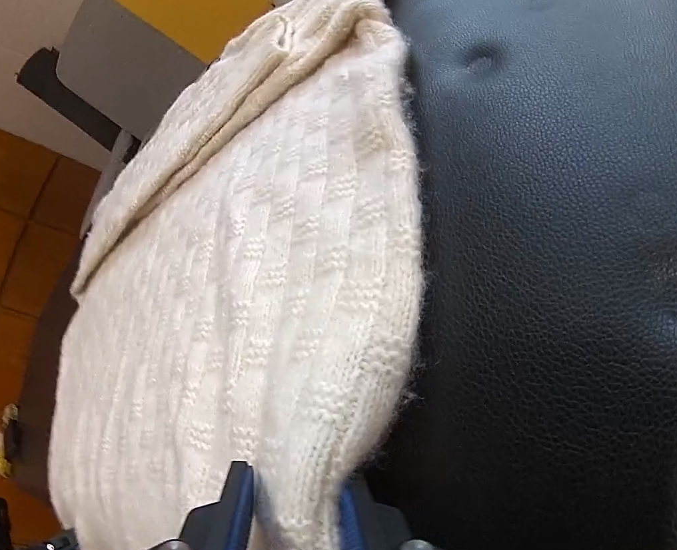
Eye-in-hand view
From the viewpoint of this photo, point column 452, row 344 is 120 millimetres away.
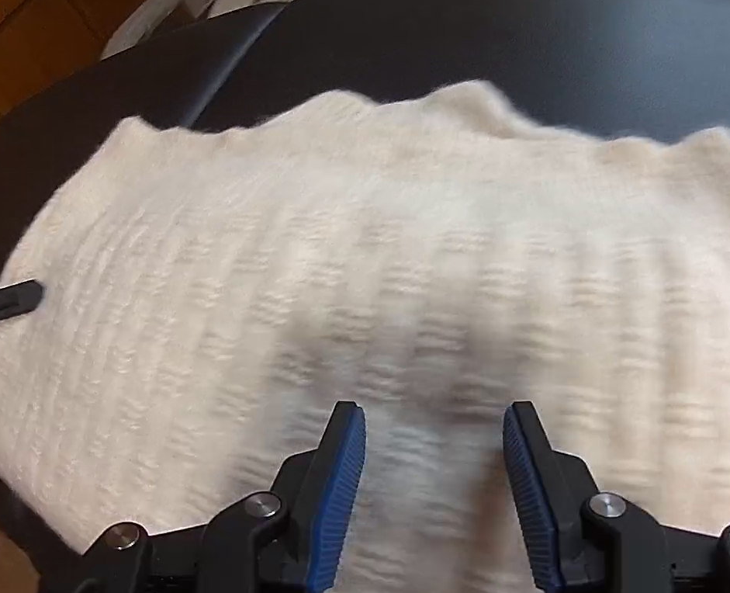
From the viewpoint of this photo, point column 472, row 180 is 182 millimetres away.
